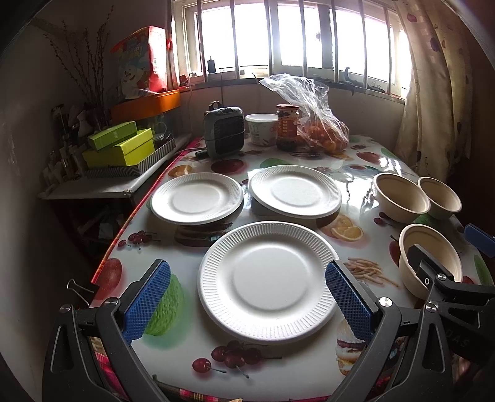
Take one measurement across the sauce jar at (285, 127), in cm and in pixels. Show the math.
True size ~ 5.8 cm
Edges: (276, 127), (297, 127)
Apparent size = 297 - 276 = 21 px
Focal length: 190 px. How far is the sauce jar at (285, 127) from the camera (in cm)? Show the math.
Depth = focal length * true size / apparent size = 190 * 5.8 / 21 = 52.5 cm
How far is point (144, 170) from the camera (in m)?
0.499
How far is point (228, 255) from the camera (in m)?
0.246
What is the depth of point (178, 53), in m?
0.633
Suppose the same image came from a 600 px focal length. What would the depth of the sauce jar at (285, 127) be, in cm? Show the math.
Depth = focal length * true size / apparent size = 600 * 5.8 / 21 = 165.7 cm
